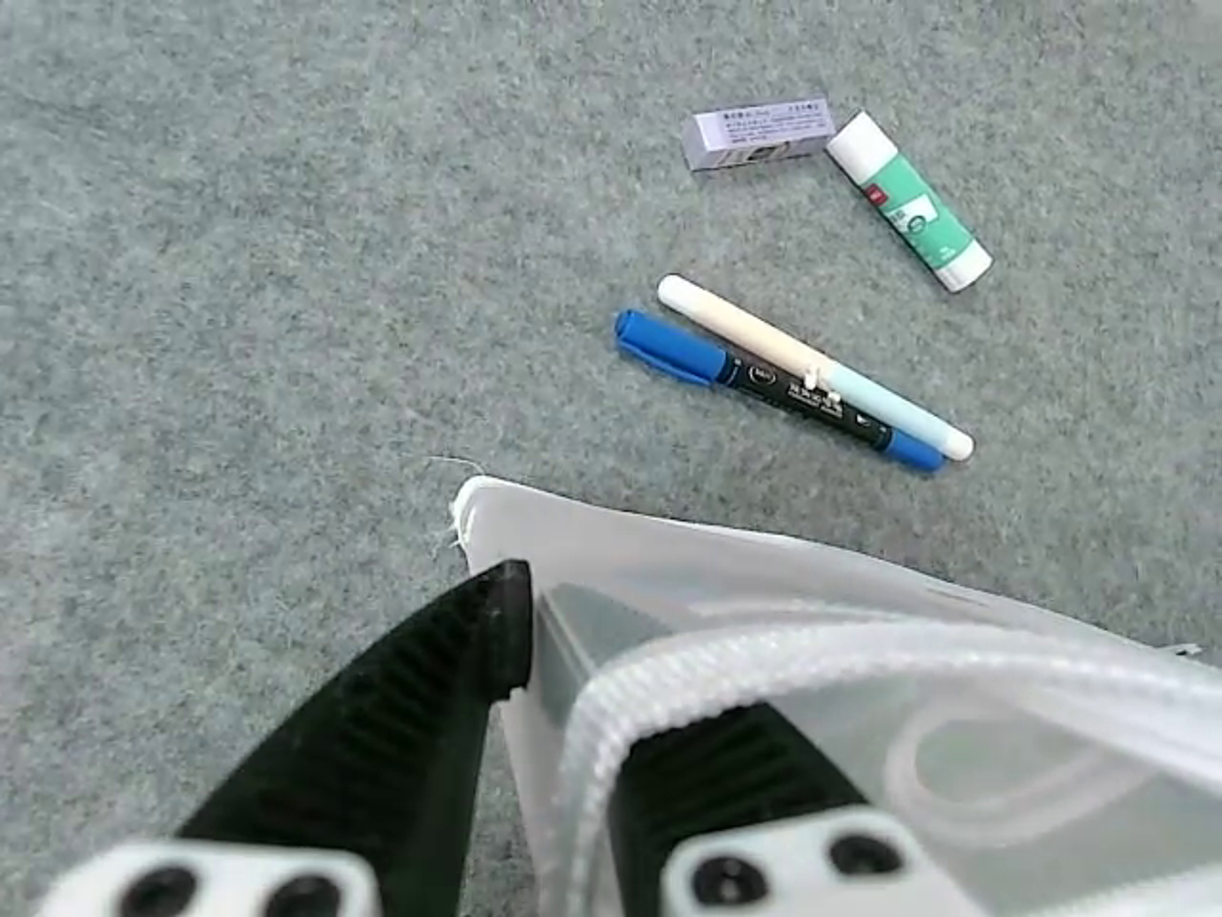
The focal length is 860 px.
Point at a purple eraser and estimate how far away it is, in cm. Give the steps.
Position in the image: (758, 134)
Opposite edges: (754, 106), (763, 160)
Size in pixels = sqrt((763 - 754)^2 + (160 - 106)^2) = 55 px
Real size: about 1.9 cm
Distance from the camera = focal length * real size / size in pixels = 860 * 1.9 / 55 = 29.7 cm
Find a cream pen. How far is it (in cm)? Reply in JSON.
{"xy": [816, 369], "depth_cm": 29.8}
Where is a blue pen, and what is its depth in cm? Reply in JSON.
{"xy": [774, 388], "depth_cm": 29.7}
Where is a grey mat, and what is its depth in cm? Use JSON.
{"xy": [231, 230], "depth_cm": 25.4}
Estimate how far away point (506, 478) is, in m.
0.271
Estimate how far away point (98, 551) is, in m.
0.237
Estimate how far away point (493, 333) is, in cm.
27.4
